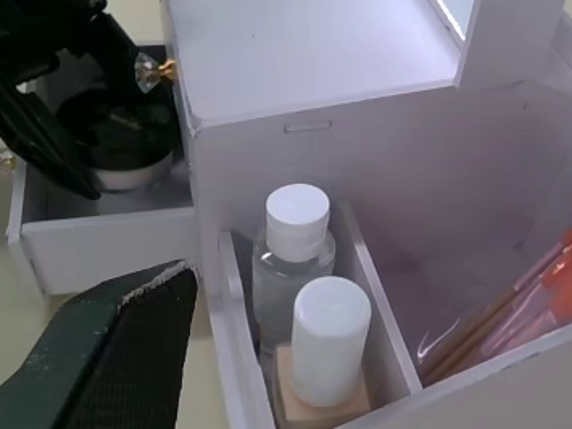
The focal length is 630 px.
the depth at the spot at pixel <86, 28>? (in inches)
About 12.5 in.
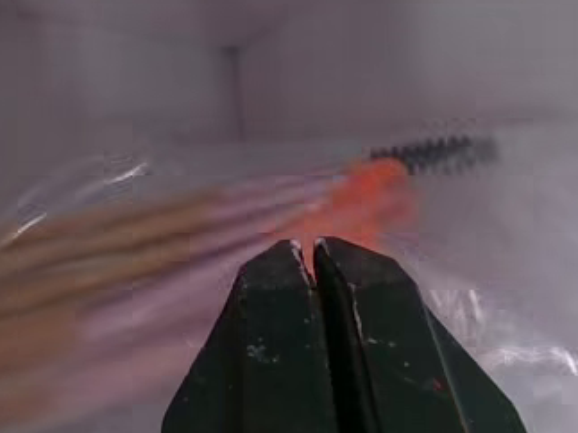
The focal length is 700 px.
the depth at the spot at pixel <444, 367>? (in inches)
About 2.7 in.
